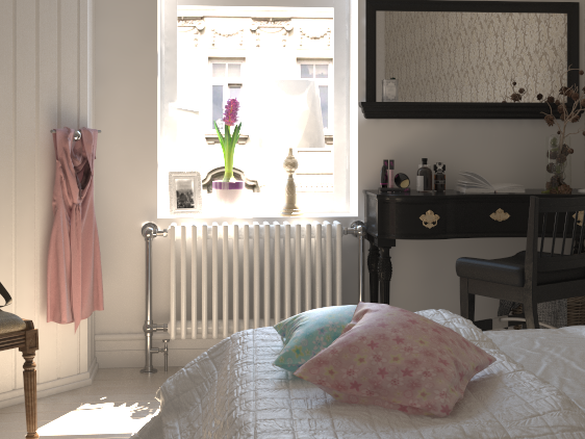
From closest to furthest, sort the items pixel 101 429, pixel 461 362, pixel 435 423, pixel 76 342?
pixel 435 423 → pixel 461 362 → pixel 101 429 → pixel 76 342

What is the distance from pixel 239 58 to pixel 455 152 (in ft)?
3.81

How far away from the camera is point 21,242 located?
376 cm

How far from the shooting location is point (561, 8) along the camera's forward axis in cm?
441

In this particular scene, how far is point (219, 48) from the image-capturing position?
14.9ft

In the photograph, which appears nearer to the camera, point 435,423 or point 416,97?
point 435,423

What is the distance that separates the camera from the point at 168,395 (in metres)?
2.72

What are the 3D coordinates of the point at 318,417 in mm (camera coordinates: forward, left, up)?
(1928, -52, -403)

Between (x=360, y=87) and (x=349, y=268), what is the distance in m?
0.87

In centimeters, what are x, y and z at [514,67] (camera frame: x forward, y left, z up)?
(442, -108, 74)

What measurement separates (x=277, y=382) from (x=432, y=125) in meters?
2.46

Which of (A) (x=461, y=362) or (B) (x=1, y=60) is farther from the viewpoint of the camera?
(B) (x=1, y=60)

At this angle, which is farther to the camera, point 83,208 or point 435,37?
point 435,37

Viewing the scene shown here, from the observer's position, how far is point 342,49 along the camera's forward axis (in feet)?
15.0

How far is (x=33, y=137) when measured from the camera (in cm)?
377

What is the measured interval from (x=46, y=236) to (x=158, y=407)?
0.84 meters

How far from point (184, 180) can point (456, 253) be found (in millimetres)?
1357

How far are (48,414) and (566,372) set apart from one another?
211cm

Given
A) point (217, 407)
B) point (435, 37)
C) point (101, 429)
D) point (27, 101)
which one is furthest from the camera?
point (435, 37)

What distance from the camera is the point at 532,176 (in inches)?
176

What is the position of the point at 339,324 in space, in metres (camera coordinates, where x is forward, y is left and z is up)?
(2.31, -0.12, -0.26)

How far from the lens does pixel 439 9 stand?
4.35 meters

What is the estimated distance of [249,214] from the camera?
4511 mm
